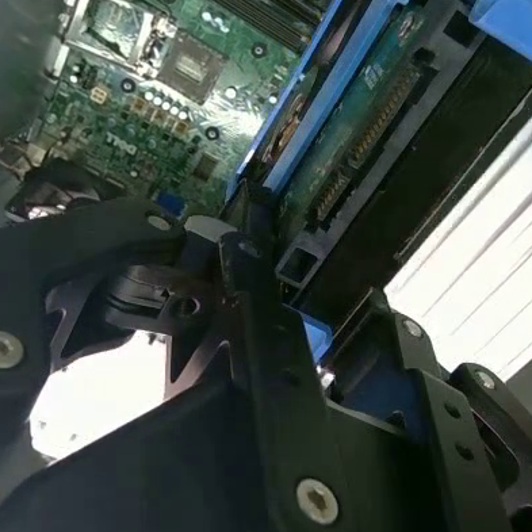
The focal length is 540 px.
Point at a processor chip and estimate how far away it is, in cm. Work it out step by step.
Pixel: (191, 68)
Opposite edges: (168, 54), (215, 82)
Span in the image = sqrt((215 - 168)^2 + (82 - 54)^2) = 55 px
True span: about 4.0 cm
Distance = focal length * true span / span in the image = 540 * 4.0 / 55 = 39.3 cm
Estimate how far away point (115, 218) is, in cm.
10.4
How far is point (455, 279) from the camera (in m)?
0.526
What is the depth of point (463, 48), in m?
0.103
